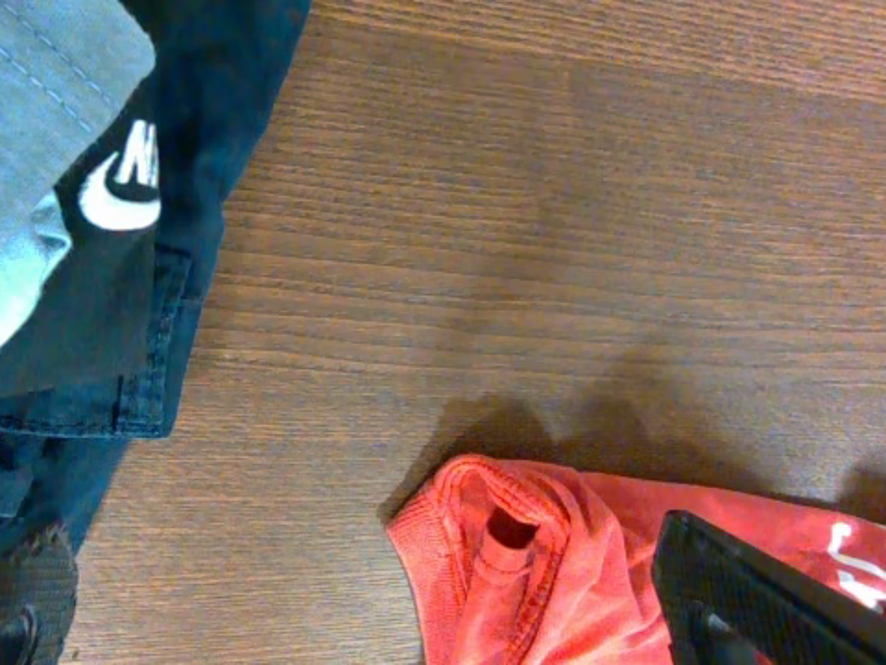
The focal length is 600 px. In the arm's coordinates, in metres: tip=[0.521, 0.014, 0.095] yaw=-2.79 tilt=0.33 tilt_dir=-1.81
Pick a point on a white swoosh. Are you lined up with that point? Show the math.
White swoosh: pixel (115, 213)
Where the gripper would land: (306, 382)
Offset right in the picture: about -0.045 m
Offset up in the picture: about 0.052 m
Picture right, in the arm's axes = (cos(yaw), sin(yaw)) = (cos(-2.79), sin(-2.79)) = (-0.939, -0.344)
Picture up, in the arm's axes = (-sin(yaw), cos(yaw)) = (0.344, -0.939)
Move = offset right * picture right + offset up * picture up = -0.045 * (-0.939, -0.344) + 0.052 * (0.344, -0.939) = (0.060, -0.033) m
New position = tip + move = (0.521, 0.014) + (0.060, -0.033) = (0.581, -0.019) m
Distance to move = sqrt(0.060^2 + (-0.033)^2) = 0.068 m
Lined up (within 0.02 m)? 0.068 >= 0.02, so no
